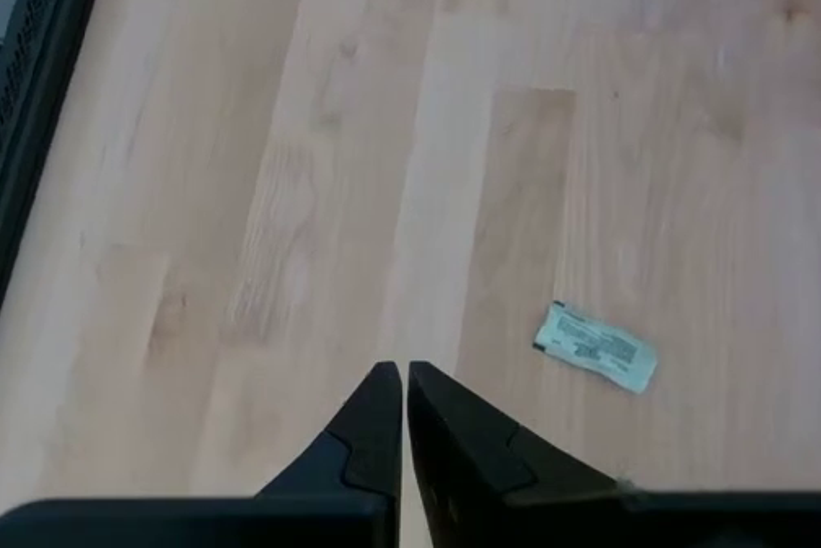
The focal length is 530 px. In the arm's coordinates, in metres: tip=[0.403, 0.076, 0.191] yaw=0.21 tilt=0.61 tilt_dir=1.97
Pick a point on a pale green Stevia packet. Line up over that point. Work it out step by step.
Pale green Stevia packet: at (575, 338)
Spot straight below the gripper: (414, 406)
Offset right in the picture: about 0.088 m
Offset up in the picture: about 0.035 m
Picture right, in the arm's axes = (cos(yaw), sin(yaw)) = (cos(0.21), sin(0.21)) = (0.978, 0.208)
Picture up, in the arm's axes = (-sin(yaw), cos(yaw)) = (-0.208, 0.978)
Move = offset right * picture right + offset up * picture up = 0.088 * (0.978, 0.208) + 0.035 * (-0.208, 0.978) = (0.079, 0.053) m
New position = tip + move = (0.403, 0.076) + (0.079, 0.053) = (0.482, 0.129) m
Distance to move = sqrt(0.079^2 + 0.053^2) = 0.095 m
Lined up before moving (within 0.02 m)? 0.095 >= 0.02, so no
